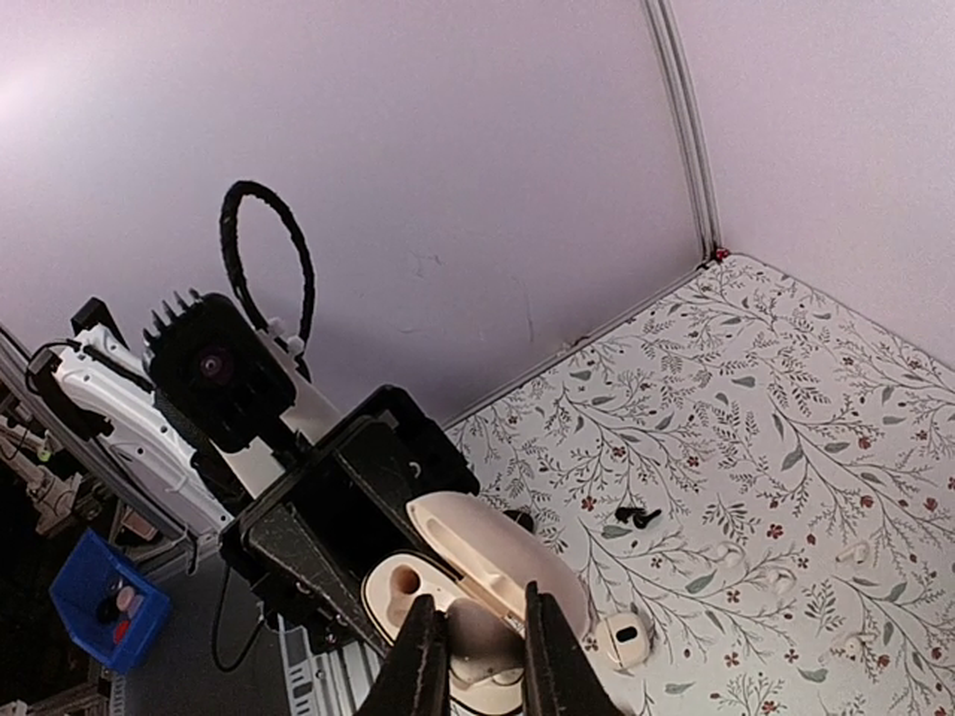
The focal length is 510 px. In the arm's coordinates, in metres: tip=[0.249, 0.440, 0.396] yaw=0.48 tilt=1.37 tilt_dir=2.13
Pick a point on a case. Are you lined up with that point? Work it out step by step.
Case: pixel (496, 558)
Going straight down, the gripper lands: below the picture
Gap right in the picture ≈ 0.002 m
Gap up in the picture ≈ 0.014 m
Picture right, in the arm's axes = (cos(yaw), sin(yaw)) = (cos(0.48), sin(0.48)) = (0.887, 0.462)
Picture up, in the arm's axes = (-sin(yaw), cos(yaw)) = (-0.462, 0.887)
Move = gap right × picture right + gap up × picture up = 0.002 × (0.887, 0.462) + 0.014 × (-0.462, 0.887) = (-0.005, 0.013) m
Target = tip + move = (0.249, 0.440) + (-0.005, 0.013) = (0.244, 0.453) m
Distance to move = √((-0.005)² + 0.013²) = 0.014 m
Lined up (within 0.02 m)? 0.014 < 0.02, so yes
